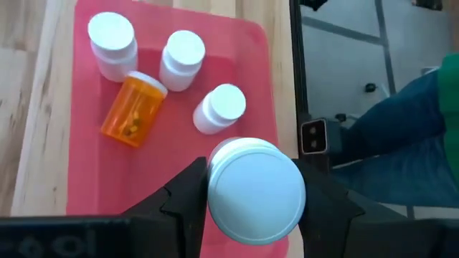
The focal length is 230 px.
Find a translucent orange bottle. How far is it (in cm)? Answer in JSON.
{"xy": [133, 108], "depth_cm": 22.9}
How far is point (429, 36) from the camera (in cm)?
220.6
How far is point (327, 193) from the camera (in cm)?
7.3
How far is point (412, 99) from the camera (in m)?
0.654
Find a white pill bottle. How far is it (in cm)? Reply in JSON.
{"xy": [255, 188], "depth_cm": 8.1}
